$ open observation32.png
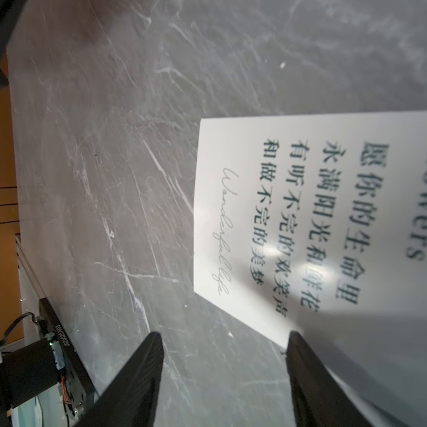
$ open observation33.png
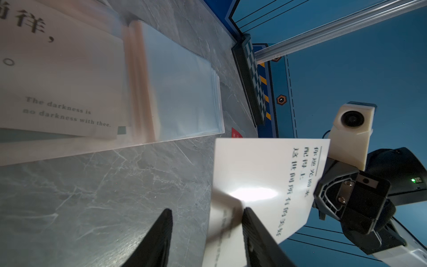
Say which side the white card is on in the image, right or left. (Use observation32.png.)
right
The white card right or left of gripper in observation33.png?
left
